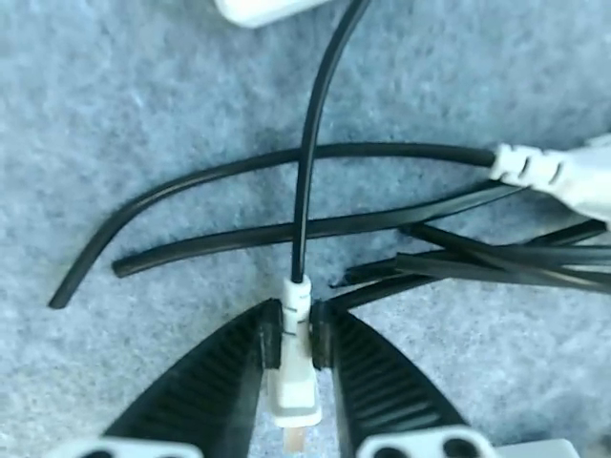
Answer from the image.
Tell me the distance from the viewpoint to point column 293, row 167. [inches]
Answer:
5.0 inches
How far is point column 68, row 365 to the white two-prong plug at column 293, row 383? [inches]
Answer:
3.1 inches
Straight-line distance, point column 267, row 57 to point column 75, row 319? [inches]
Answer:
4.0 inches
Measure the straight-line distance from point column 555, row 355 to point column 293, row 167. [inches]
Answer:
4.4 inches
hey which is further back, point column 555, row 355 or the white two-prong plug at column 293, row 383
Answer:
point column 555, row 355
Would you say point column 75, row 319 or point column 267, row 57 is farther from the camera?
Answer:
point column 75, row 319
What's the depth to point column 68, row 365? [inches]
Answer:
5.7 inches
